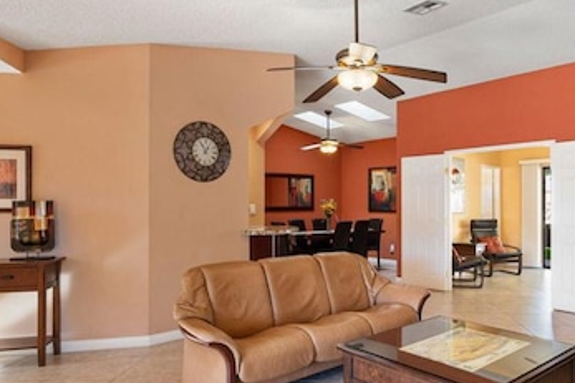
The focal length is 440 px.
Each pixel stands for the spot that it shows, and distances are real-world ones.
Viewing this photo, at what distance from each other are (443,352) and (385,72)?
7.11 ft

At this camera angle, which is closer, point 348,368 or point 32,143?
point 348,368

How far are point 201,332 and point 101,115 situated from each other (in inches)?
106

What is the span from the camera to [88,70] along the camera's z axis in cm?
454

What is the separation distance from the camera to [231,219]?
484 cm

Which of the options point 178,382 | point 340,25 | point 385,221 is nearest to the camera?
point 178,382

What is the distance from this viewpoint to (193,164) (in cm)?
467

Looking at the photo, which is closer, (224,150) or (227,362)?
(227,362)

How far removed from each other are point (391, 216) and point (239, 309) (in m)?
6.98

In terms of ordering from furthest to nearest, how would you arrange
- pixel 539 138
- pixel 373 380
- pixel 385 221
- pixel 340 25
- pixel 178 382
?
pixel 385 221, pixel 539 138, pixel 340 25, pixel 178 382, pixel 373 380

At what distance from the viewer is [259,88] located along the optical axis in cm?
499

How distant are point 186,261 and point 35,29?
7.89ft

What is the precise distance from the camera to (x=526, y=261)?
819 centimetres

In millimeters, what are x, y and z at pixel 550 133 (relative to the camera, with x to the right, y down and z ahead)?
(3275, -722, 4970)

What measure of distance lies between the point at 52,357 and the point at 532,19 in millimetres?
5521

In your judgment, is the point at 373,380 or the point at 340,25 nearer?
the point at 373,380

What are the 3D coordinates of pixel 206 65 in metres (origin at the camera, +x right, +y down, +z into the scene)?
(-0.79, -1.30, 4.75)

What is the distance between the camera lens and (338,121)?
9.34 meters

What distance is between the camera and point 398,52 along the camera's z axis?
17.5 feet

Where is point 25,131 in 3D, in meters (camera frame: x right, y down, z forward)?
(-2.37, -0.55, 4.49)

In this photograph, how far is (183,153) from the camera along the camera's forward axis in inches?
182

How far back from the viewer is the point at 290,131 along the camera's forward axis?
10.4 metres

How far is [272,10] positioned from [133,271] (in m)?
2.74
